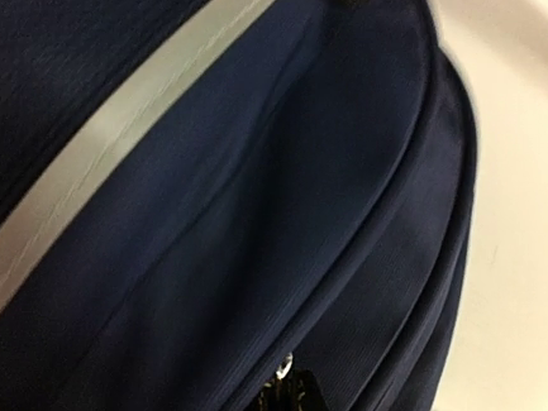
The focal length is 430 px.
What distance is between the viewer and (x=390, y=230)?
0.306 feet

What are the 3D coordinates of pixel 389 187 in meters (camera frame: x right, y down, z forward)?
(0.024, -0.004, 0.089)

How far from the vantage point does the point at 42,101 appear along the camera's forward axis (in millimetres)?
77

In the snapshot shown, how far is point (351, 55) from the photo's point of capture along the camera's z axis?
3.74 inches

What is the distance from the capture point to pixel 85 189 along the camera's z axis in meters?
0.08

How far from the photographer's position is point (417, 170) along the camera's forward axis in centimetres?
9.3

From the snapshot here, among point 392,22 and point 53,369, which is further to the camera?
point 392,22

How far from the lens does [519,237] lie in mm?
275

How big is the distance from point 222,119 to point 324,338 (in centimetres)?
5.1

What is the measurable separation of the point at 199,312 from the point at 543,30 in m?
0.43

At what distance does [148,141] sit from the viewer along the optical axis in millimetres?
81

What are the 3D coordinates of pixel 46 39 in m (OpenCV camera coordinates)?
(-0.048, -0.034, 0.077)

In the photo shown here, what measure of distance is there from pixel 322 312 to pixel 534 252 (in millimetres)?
262

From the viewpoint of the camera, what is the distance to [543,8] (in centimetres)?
36.0

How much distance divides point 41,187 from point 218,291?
40 millimetres

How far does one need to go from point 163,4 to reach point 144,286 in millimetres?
60

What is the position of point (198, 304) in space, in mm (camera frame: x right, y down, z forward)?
(-15, 19, 81)

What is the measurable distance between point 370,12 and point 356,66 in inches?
0.71

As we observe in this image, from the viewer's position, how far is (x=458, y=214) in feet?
0.33
